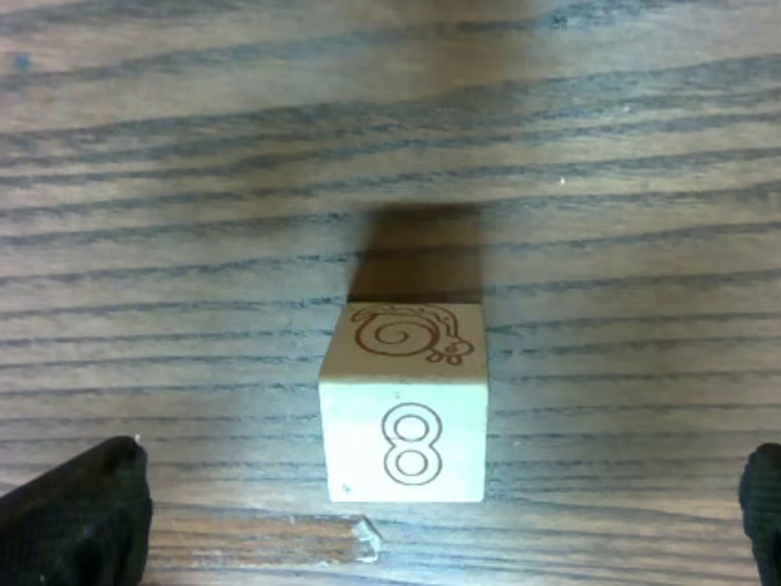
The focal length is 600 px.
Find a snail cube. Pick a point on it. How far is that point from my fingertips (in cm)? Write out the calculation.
Where the fingertips would meet: at (458, 472), depth ≈ 9.5 cm
Snail cube: at (405, 372), depth ≈ 10.5 cm
Forward = object depth - fingertip depth = 10.5 - 9.5 = 1.0 cm
Right of the fingertips ≈ -0.9 cm
Down from the fingertips ≈ -1.4 cm
Total distance = √(forward² + right² + down²) = √(1.0² + (-0.9)² + (-1.4)²) = 1.9 cm
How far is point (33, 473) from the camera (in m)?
0.149
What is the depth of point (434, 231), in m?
0.125
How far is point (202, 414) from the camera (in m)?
0.142
